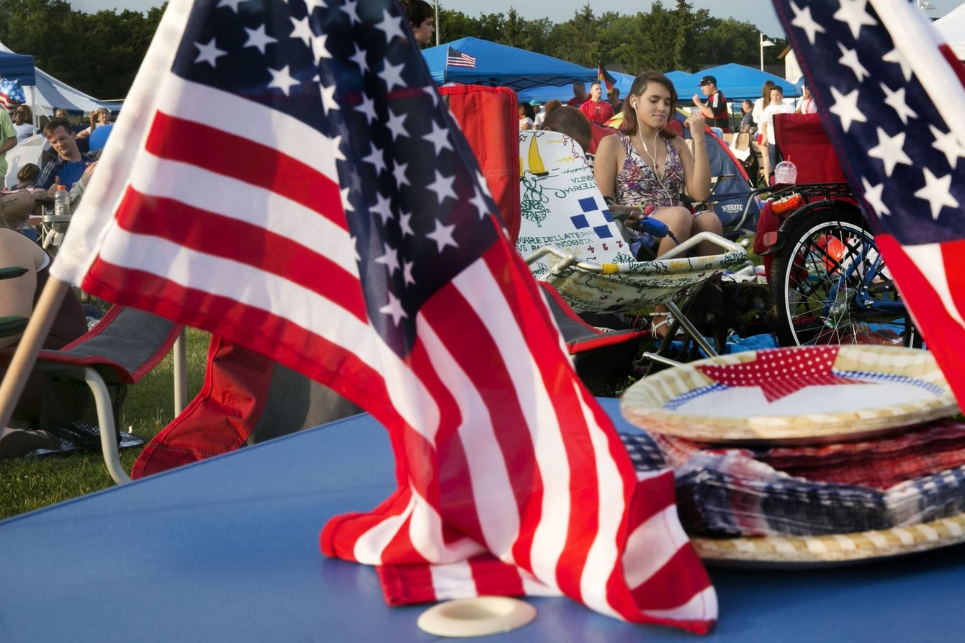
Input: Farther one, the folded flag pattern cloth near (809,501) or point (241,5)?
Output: point (241,5)
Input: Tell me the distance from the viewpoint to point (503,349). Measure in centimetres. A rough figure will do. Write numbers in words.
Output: one hundred thirty-nine centimetres
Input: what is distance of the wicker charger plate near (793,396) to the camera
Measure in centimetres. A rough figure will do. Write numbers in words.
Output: one hundred forty-two centimetres
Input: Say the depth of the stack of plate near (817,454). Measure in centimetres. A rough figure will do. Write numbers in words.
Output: one hundred twenty-eight centimetres
